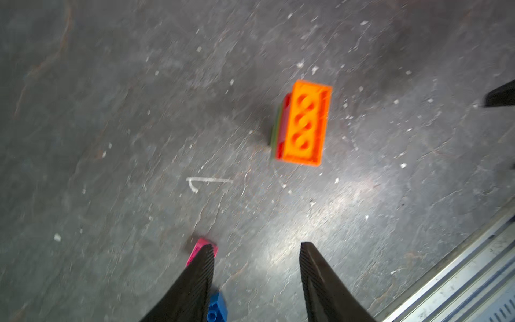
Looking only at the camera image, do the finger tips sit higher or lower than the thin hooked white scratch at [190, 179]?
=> lower
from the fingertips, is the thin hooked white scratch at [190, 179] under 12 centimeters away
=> no
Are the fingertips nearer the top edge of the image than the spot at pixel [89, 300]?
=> yes
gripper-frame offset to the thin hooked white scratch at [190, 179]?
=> 10.0 centimeters to the left, 6.6 centimeters down, 16.4 centimeters forward
